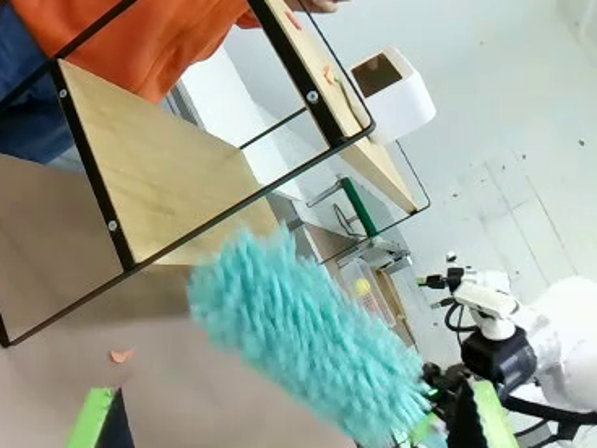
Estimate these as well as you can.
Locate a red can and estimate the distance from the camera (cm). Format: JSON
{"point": null, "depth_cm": null}
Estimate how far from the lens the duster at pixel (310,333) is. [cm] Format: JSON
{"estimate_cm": 51}
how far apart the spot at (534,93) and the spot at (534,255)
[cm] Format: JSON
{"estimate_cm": 88}
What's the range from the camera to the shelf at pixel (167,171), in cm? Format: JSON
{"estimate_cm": 55}
